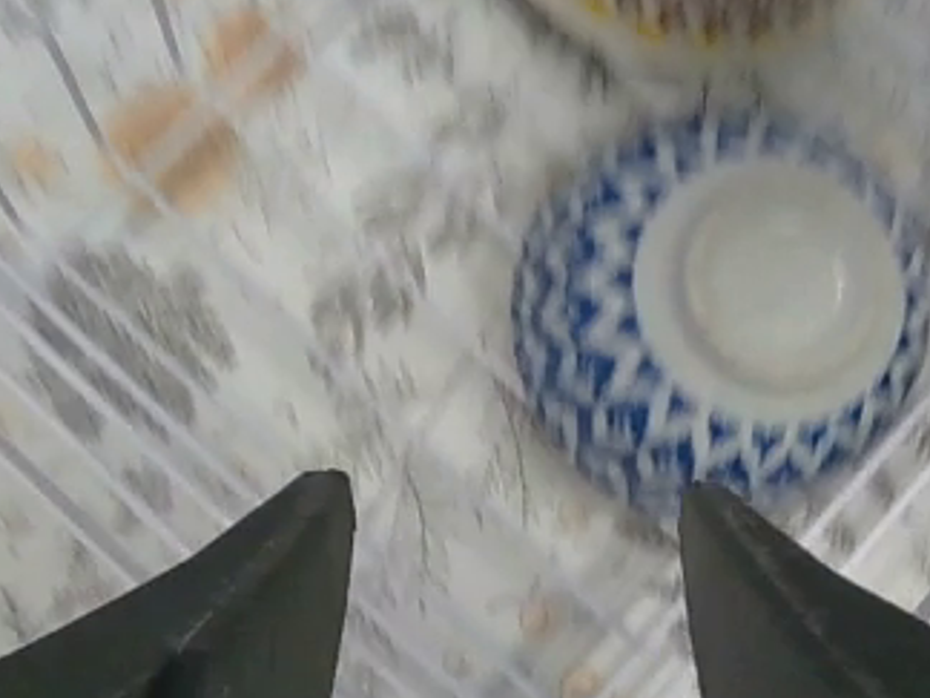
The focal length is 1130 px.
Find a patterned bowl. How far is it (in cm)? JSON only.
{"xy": [721, 291], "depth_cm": 26.7}
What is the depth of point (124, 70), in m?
0.339
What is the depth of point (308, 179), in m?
0.339
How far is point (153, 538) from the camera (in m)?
0.327
